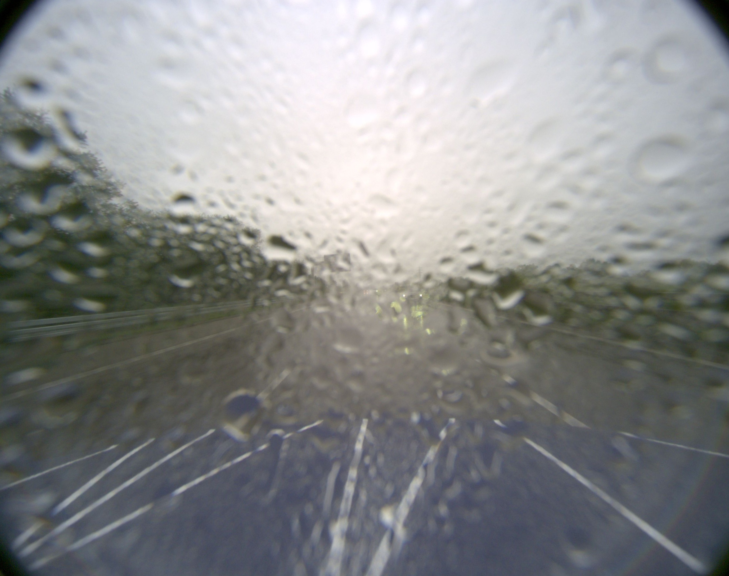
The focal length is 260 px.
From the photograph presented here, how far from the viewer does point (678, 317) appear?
605 centimetres

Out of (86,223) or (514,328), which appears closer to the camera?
(514,328)

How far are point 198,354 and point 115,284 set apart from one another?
10966mm

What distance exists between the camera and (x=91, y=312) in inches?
533

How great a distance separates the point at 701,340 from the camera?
547 cm

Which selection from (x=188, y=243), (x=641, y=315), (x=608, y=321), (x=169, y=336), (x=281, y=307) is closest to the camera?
(x=641, y=315)

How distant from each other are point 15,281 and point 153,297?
22.6 metres

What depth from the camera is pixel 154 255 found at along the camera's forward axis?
30.7 meters

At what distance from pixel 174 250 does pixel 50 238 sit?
788 inches

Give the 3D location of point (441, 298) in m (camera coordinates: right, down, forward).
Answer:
(7.57, 0.79, 25.77)

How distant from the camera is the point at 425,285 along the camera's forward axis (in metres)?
36.2

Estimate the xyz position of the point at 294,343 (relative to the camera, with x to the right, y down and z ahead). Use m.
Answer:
(-2.19, 1.62, 7.88)

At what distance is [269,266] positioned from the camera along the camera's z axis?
48012mm

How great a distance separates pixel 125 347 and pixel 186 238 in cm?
2795

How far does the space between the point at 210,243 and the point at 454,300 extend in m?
29.9

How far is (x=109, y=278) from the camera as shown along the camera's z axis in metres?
13.6

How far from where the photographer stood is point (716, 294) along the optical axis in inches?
243

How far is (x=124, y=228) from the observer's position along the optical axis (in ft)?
50.5

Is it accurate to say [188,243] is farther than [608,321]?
Yes

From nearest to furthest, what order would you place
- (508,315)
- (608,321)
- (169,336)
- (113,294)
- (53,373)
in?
(53,373), (608,321), (169,336), (508,315), (113,294)

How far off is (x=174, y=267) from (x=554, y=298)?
34.5 meters

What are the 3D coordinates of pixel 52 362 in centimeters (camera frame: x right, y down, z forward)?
(-798, 183, 652)
